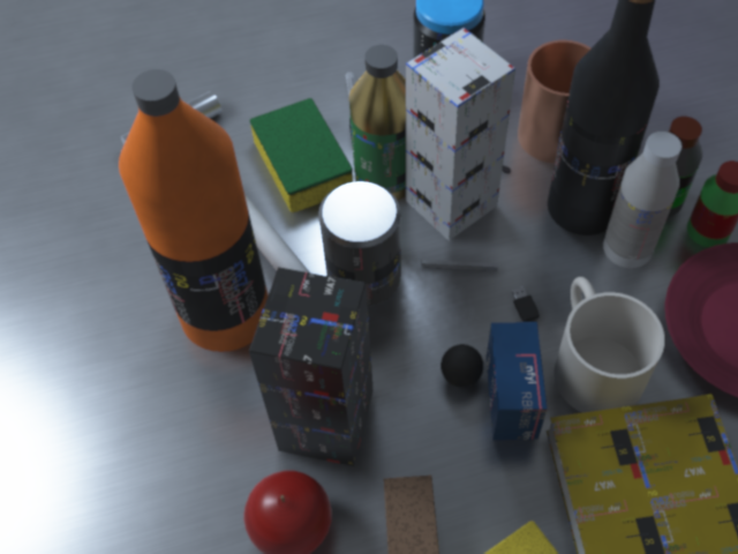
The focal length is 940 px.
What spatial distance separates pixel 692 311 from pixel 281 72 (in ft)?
1.75

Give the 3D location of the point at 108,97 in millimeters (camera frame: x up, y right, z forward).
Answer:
(204, -295, 1086)

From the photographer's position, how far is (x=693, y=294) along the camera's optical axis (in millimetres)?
907

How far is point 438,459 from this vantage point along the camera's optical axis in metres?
0.84

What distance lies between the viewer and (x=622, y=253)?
922 millimetres

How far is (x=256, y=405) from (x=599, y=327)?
326 millimetres

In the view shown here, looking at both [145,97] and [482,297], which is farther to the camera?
[482,297]

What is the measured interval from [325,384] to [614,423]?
0.28 meters

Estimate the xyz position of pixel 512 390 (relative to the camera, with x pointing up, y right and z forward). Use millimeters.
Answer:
(-97, 122, 798)

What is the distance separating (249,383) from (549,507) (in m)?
0.29

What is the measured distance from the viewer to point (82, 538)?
81.0 centimetres

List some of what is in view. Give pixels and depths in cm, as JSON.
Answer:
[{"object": "bottle", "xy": [194, 215], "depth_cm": 72.3}, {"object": "ball", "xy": [461, 365], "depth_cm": 84.3}, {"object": "box", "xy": [456, 130], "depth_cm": 82.2}]

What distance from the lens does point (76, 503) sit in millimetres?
827

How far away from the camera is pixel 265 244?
0.94 metres

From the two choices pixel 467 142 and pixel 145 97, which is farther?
pixel 467 142

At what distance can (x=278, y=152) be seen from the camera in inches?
38.83

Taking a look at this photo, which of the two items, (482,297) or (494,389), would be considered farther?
(482,297)

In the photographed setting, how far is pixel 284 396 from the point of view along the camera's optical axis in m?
0.74
